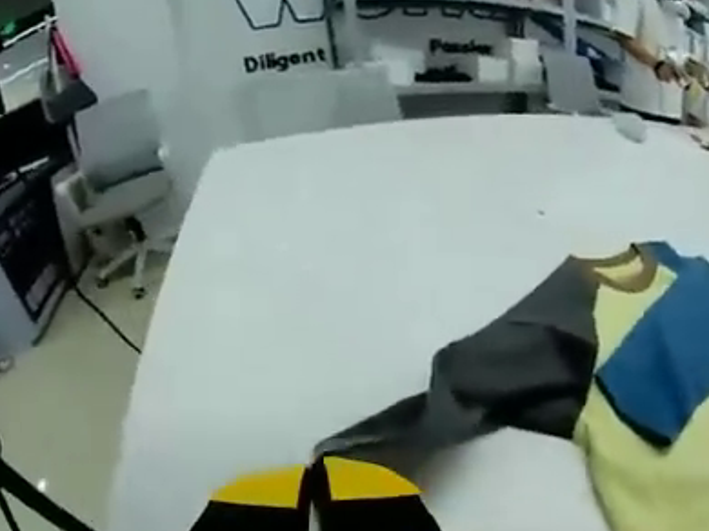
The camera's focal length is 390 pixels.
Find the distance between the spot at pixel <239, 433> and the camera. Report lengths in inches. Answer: 9.1 in.
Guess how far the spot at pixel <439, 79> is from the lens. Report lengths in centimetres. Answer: 202.3 cm.
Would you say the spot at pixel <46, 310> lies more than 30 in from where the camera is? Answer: Yes.
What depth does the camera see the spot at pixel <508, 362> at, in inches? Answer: 9.9 in.
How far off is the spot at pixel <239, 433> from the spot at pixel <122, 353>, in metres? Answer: 1.412 m.
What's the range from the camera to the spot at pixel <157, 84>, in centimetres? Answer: 184.1 cm.
